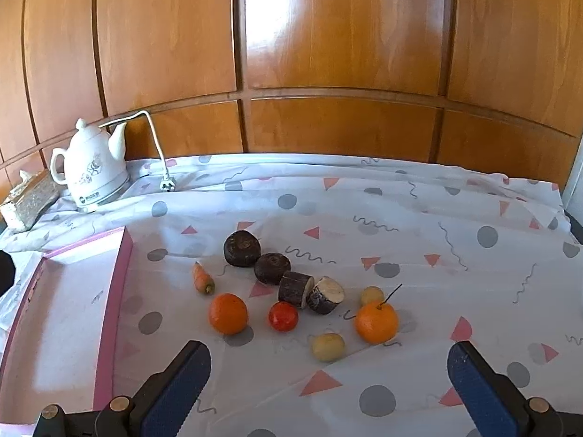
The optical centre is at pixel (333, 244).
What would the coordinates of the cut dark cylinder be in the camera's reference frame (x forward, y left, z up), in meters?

(0.283, 0.033, -0.032)

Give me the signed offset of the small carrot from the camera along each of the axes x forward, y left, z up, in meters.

(0.299, 0.138, -0.025)

